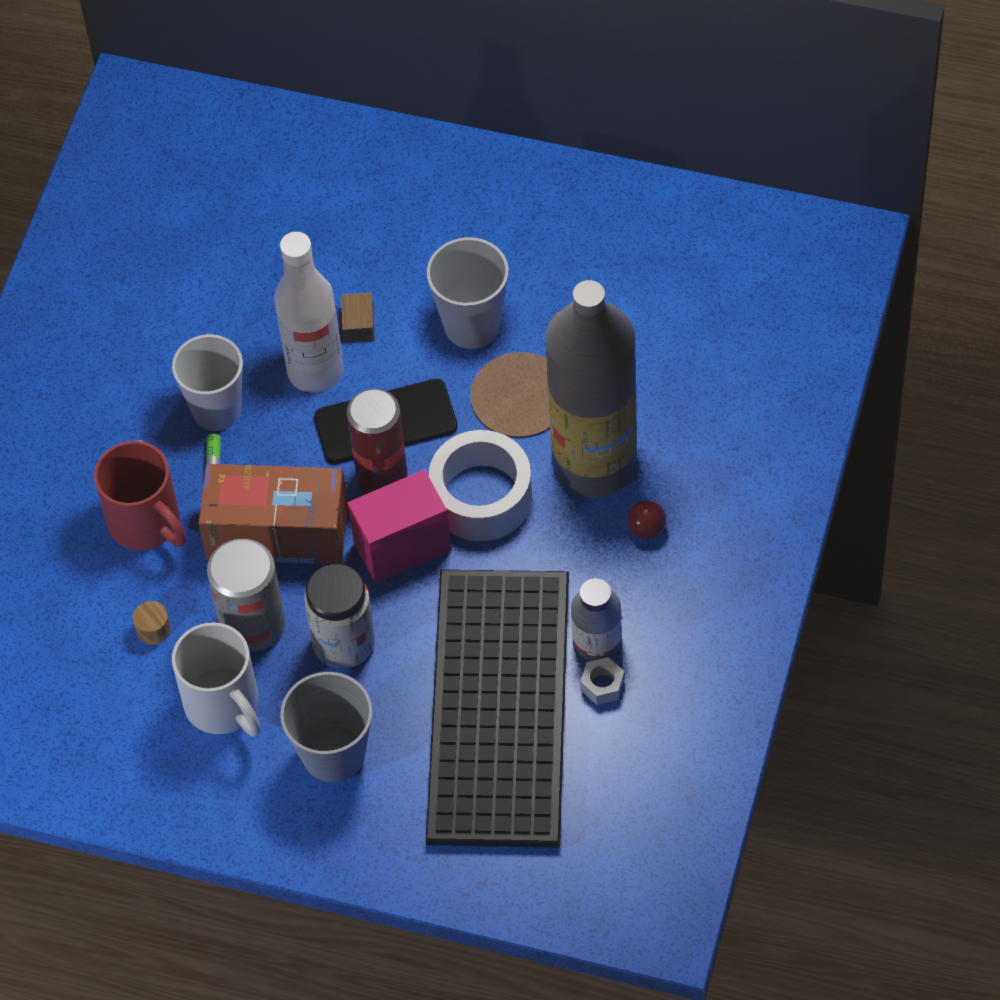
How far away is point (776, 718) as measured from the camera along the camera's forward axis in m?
3.491

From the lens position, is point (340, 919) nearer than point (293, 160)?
No

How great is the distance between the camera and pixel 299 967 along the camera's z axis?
14.165 ft

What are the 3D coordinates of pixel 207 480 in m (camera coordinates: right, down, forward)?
(-0.295, -0.020, 3.568)

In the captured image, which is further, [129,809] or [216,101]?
[216,101]

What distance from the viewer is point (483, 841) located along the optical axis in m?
3.422

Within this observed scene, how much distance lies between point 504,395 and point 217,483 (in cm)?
32.7

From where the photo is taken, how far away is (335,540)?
3.555 m

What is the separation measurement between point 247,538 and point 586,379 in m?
0.395

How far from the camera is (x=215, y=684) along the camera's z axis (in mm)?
3530

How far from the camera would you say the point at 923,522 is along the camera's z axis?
15.079 ft

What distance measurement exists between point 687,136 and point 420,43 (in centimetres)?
30.1

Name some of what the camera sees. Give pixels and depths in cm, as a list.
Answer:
- ball (646, 519): 356.7 cm

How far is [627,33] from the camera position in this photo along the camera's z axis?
11.970 ft

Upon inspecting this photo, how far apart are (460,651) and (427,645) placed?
0.042m

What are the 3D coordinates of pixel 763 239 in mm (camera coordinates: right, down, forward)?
(281, -278, 3778)

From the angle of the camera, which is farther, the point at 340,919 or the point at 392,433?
the point at 340,919

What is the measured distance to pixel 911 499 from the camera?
461.4cm
